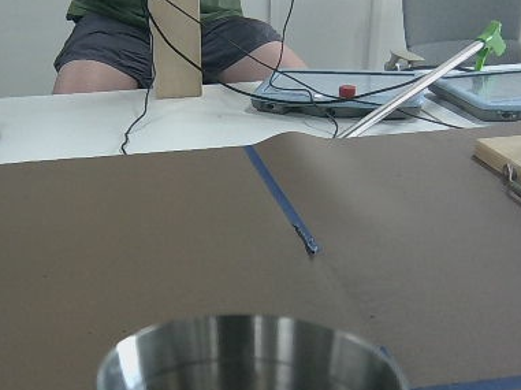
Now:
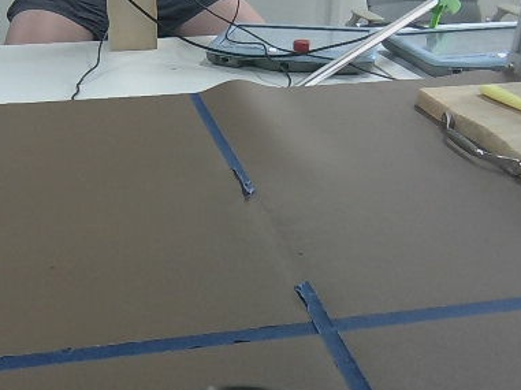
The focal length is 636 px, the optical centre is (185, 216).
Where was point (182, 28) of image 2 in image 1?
[224, 74]
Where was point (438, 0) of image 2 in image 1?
[483, 43]
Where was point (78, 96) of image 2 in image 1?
[129, 147]
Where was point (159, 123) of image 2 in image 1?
[216, 178]
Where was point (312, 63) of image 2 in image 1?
[358, 108]
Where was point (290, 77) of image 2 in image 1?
[337, 123]
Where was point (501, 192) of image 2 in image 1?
out of view
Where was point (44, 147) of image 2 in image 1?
[105, 203]
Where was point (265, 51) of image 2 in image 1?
[311, 97]
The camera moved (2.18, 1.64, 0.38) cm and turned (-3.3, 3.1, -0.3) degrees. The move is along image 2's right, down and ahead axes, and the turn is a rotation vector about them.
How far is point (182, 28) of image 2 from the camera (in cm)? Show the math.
Match in image 1: (224, 74)
Lens distortion: small
Corrected for the turn = (224, 74) rotated by (3.3, -3.1, 0.3) degrees = (191, 35)
Disparity in x = 191 - 182 = 9 px, too small to triangulate
Estimated depth ≈ 151.6 cm
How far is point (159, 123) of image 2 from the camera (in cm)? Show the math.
Match in image 1: (216, 178)
Lens distortion: small
Corrected for the turn = (216, 178) rotated by (3.3, -3.1, 0.3) degrees = (182, 141)
Disparity in x = 182 - 159 = 23 px
Pixels from centre = 182 - 185 = -3 px
Depth = (focal length · move right - pixels from centre · move ahead) / disparity = (636 · 2.18 - (-3) · 0.38) / 23 = (1386.48 - (-1.14)) / 23 = 1387.62 / 23 = 60.3 cm
